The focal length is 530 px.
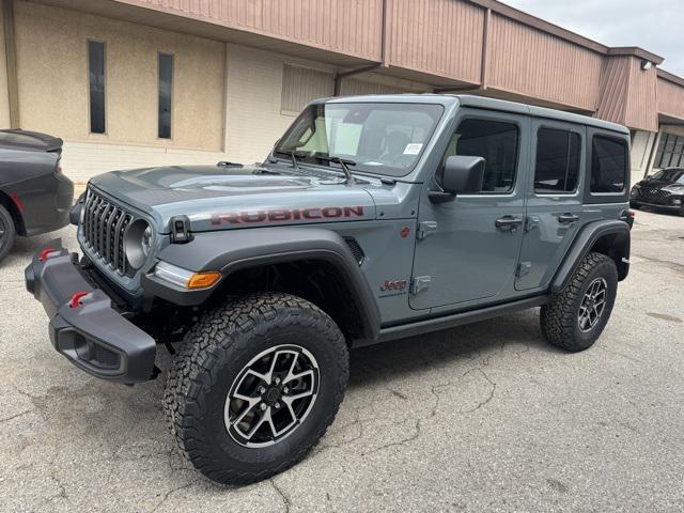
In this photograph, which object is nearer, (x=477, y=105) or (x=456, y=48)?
(x=477, y=105)

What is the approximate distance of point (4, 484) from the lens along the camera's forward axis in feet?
7.64

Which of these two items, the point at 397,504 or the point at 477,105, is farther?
the point at 477,105

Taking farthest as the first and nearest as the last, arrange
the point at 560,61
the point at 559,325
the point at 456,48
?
the point at 560,61
the point at 456,48
the point at 559,325

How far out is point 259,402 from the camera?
8.09 ft

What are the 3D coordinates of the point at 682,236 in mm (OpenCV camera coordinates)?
(8275, -481, 12977)

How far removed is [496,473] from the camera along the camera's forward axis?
272cm

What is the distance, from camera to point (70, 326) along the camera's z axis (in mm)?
2266

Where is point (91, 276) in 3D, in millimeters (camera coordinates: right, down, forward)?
(-1386, 109, 2953)

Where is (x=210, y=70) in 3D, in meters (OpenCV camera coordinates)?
(-2.70, -3.81, 10.91)

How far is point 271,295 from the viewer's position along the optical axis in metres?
2.54

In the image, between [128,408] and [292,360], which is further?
[128,408]

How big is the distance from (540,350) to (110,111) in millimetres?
8870

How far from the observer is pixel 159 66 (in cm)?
1040

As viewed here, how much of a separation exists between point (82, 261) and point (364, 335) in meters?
1.74

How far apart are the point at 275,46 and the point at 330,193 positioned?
928cm

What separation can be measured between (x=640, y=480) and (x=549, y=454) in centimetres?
45

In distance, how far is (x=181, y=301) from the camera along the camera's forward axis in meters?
2.20

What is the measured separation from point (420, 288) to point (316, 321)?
0.83m

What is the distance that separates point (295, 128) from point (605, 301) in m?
2.98

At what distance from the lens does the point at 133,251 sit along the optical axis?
2.53 m

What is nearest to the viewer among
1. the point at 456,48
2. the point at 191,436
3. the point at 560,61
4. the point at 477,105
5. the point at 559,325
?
the point at 191,436

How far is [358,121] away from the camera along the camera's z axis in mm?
3521
